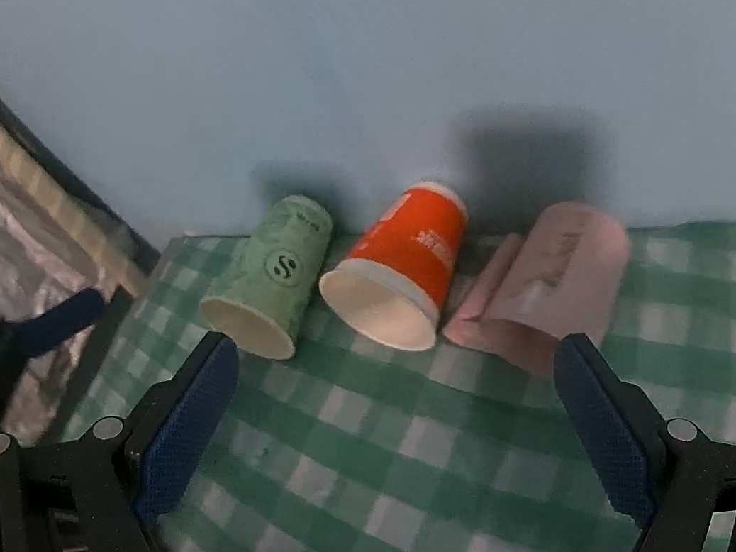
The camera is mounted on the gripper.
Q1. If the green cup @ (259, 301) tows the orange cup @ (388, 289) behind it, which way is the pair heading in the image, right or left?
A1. Left.

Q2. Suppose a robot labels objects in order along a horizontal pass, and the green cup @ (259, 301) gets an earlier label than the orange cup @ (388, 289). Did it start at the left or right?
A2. Left.

